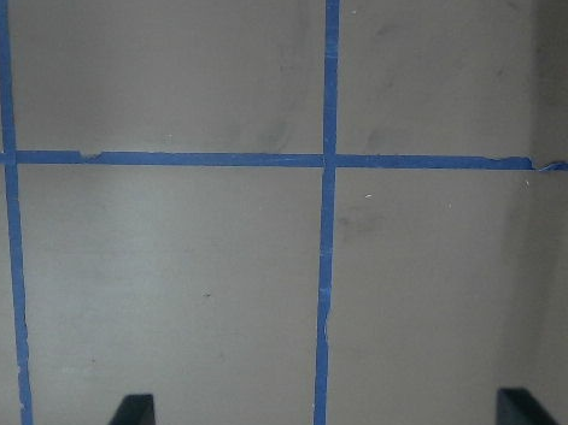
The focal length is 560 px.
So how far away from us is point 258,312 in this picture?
about 451 millimetres
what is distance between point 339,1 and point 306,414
about 329 millimetres
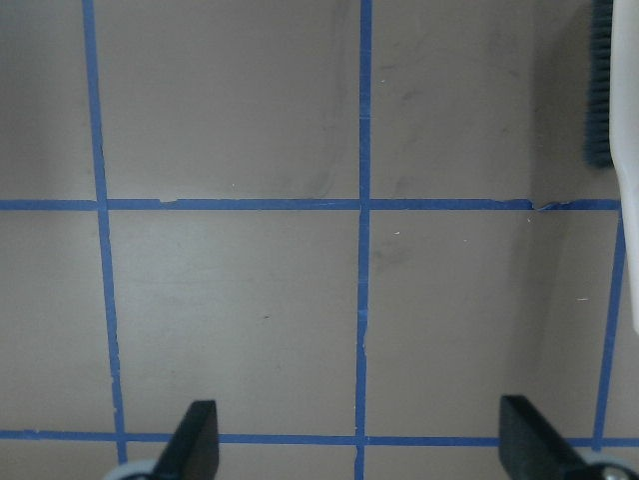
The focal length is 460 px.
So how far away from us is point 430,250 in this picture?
about 433 millimetres
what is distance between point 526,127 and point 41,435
about 568 millimetres
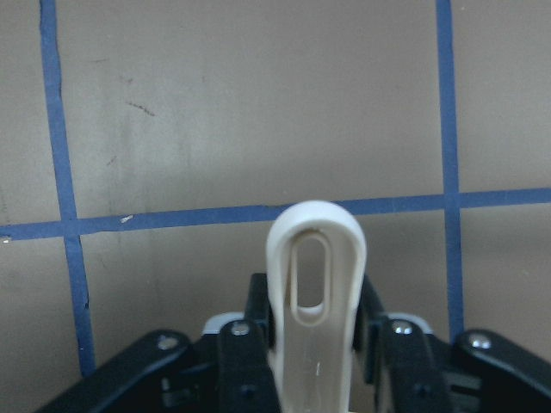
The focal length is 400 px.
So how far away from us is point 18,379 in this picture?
about 250 millimetres
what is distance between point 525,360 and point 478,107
about 191 millimetres
